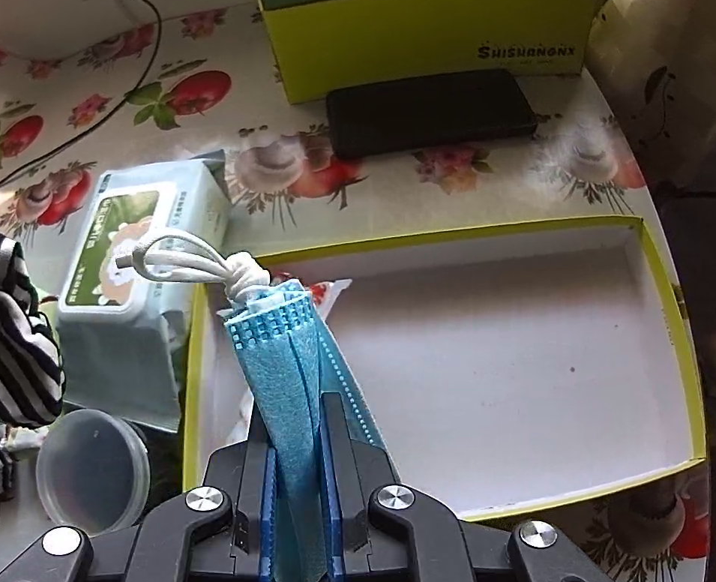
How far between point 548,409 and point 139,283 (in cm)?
23.7

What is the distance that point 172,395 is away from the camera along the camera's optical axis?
0.23 metres

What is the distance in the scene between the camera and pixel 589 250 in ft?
0.90

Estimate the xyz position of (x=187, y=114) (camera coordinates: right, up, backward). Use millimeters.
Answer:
(-155, 166, -386)

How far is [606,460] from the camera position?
222 millimetres

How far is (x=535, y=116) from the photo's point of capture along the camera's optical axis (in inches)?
12.82

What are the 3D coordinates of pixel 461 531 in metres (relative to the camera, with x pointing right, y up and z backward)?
(0.020, -0.042, -0.073)

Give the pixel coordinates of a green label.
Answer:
[136, 244]

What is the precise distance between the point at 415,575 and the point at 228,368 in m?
0.22

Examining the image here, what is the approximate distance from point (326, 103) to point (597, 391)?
29.2 centimetres

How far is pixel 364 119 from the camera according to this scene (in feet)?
1.12

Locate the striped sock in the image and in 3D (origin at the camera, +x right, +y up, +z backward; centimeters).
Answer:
(1, 334), at (-13.3, -1.7, -13.5)

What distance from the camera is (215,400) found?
0.815 ft

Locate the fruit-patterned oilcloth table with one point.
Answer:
(53, 147)

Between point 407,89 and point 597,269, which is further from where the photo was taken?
point 407,89

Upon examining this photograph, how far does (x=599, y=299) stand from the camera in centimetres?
26.3

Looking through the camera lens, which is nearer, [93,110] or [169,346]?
[169,346]

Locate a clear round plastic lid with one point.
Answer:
(94, 473)

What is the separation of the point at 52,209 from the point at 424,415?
14.46 inches

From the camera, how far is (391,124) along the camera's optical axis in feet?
1.10

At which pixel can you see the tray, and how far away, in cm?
(668, 304), 22.9 cm

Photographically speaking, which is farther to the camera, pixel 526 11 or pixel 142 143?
pixel 142 143
